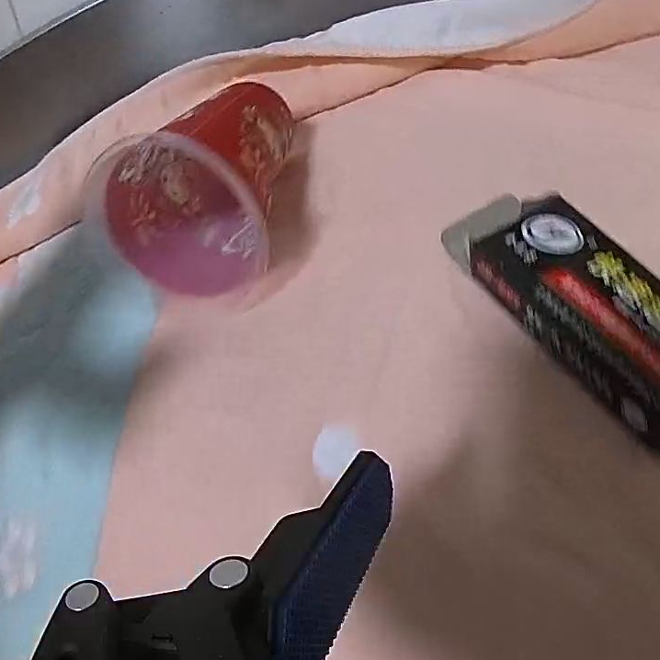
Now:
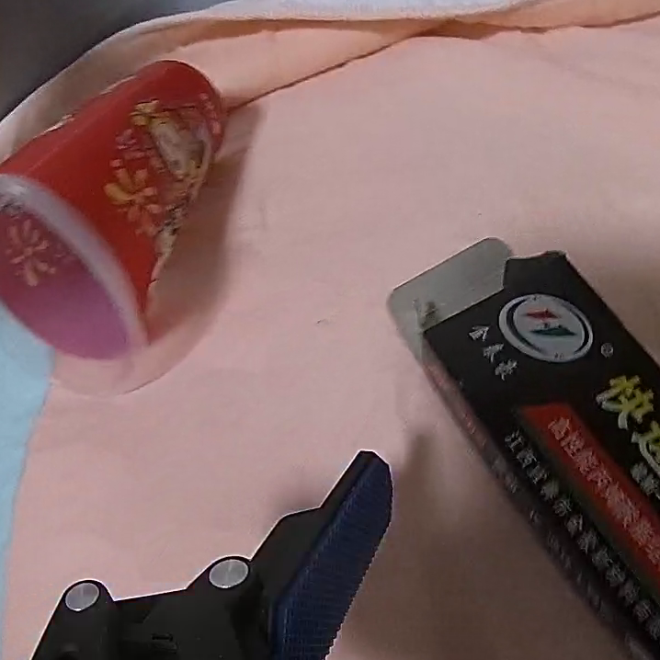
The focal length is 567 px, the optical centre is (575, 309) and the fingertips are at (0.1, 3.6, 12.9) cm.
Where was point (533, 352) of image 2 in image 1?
[545, 248]
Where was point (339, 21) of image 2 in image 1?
[371, 58]
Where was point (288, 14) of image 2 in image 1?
[331, 51]
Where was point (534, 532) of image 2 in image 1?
[552, 353]
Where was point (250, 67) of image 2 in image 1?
[302, 93]
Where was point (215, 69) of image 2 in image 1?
[281, 91]
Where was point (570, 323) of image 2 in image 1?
[567, 229]
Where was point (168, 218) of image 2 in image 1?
[270, 189]
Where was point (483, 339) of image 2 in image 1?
[513, 243]
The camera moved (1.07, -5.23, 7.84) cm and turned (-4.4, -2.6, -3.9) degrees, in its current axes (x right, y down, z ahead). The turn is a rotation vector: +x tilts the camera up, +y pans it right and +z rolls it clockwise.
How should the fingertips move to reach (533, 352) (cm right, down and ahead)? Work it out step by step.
Same point in image 1: (545, 248)
Lens distortion: small
With the camera's turn undone = (545, 248) rotated by (4.4, 2.6, 3.9) degrees = (576, 203)
Parallax in y = 203 - 352 = -149 px
Pixels from centre = 203 - 309 = -106 px
Depth = (focal length * move down - pixels from centre * move ahead) / parallax = (567 * (-5.23) - (-106) * 7.84) / (-149) = (-2965.41 - (-831.04)) / (-149) = -2134.37 / (-149) = 14.3 cm
Right of the camera = (x - centre x) * depth / focal length = (533 - 575) * 14.3 / 567 = -1.1 cm
Down from the camera = (y - centre y) * depth / focal length = (352 - 309) * 14.3 / 567 = 1.1 cm
From the fingertips = (right, down, depth) - fingertips = (-1.1, 1.1, 14.3) - (0.1, 3.6, 12.9) = (-1.2, -2.5, 1.4) cm
Would the fingertips close on that exact spot? no
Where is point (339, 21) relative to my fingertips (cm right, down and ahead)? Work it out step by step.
Same point in image 1: (371, 58)
Lens distortion: too large to triangulate
Depth ~ 23.2 cm
Right of the camera ~ -11.4 cm
Down from the camera ~ -13.9 cm
From the fingertips = (right, down, depth) - fingertips = (-11.4, -13.9, 23.2) - (0.1, 3.6, 12.9) = (-11.5, -17.5, 10.3) cm
Would the fingertips close on that exact spot? no
